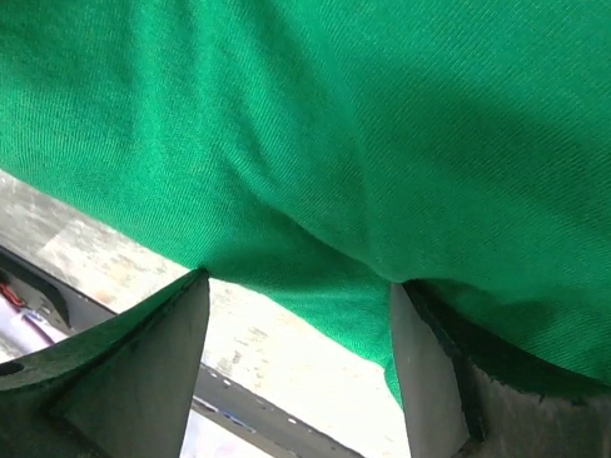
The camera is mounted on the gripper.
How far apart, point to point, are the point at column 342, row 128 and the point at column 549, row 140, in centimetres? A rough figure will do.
About 4 cm.
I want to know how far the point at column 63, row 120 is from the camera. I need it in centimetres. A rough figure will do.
About 12 cm.
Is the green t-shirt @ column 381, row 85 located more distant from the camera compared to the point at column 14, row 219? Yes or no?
No.
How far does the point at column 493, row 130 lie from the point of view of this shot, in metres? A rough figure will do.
About 0.08 m.
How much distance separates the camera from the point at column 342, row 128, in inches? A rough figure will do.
About 4 in.
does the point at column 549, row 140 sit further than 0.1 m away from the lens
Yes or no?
No.
